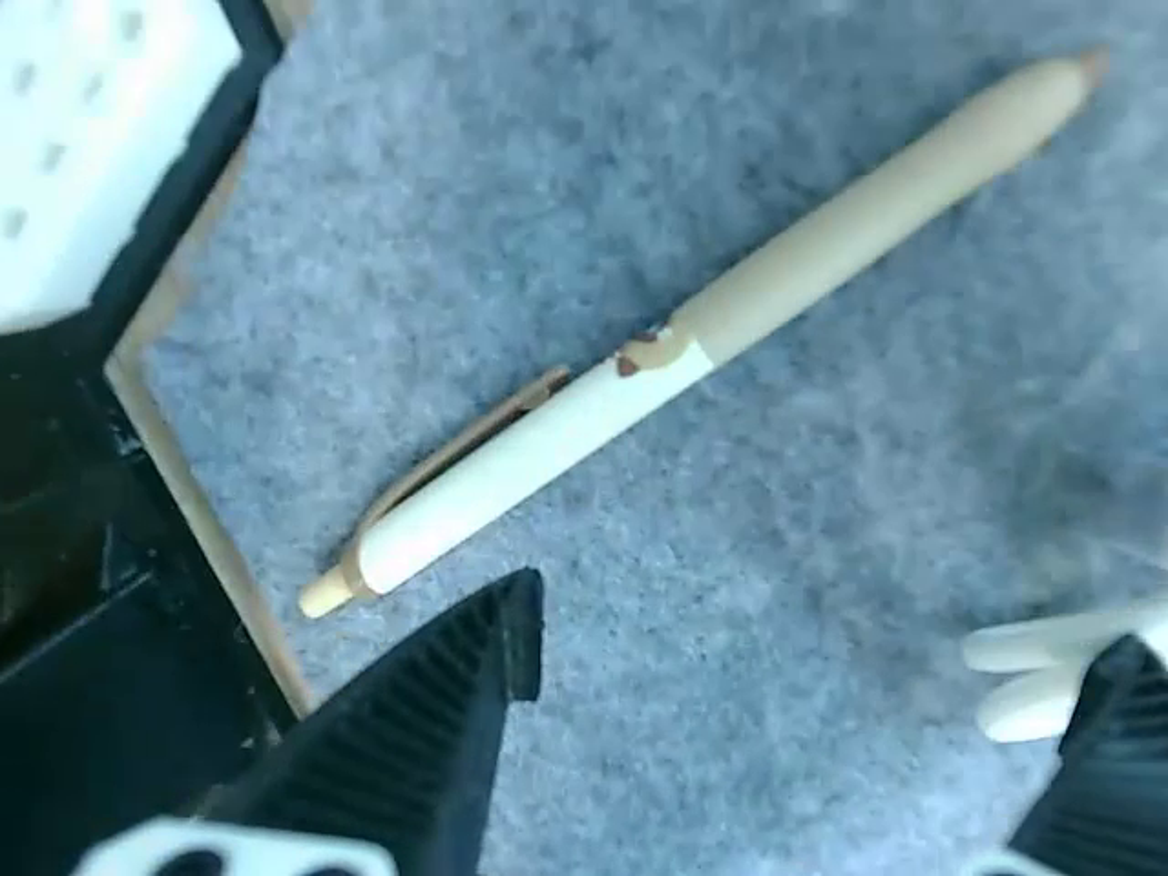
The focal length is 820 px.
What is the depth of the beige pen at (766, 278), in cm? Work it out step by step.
True span ≈ 14.5 cm
Opposite edges: (300, 597), (1101, 51)
Span in the image = √((1101 − 300)² + (597 − 51)²) = 969 px
Distance from the camera = focal length × true span / span in the image = 820 × 14.5 / 969 = 12.3 cm
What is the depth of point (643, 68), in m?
0.12
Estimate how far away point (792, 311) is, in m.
0.12
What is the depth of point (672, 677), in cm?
14.0
